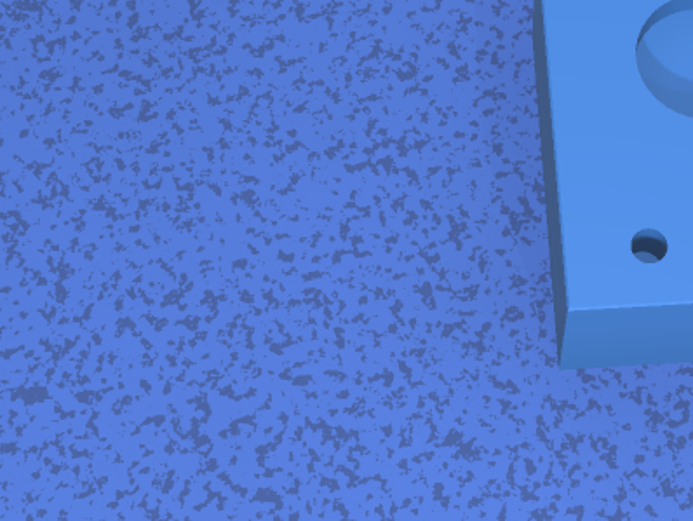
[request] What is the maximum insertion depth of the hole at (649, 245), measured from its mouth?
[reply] About 1.5cm
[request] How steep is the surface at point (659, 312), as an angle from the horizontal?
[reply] About 89 deg
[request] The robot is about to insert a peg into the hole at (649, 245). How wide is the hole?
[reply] About 0.8cm
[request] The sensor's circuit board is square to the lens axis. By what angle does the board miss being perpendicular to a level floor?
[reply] About 70 deg
